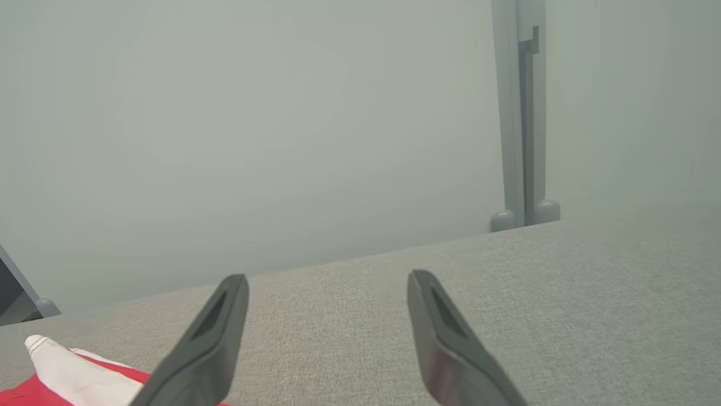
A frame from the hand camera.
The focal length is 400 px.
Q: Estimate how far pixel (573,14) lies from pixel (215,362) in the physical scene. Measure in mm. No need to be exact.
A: Straight line: 619 mm.
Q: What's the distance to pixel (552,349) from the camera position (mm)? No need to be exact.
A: Roughly 237 mm from the viewpoint.
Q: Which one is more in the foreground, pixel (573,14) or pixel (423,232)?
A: Should be pixel (573,14).
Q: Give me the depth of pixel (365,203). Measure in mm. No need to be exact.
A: 650 mm or so.
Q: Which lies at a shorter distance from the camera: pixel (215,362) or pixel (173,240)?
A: Pixel (215,362).
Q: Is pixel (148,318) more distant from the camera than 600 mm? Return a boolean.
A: false
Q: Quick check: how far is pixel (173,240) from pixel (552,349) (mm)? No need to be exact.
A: Roughly 631 mm in a straight line.
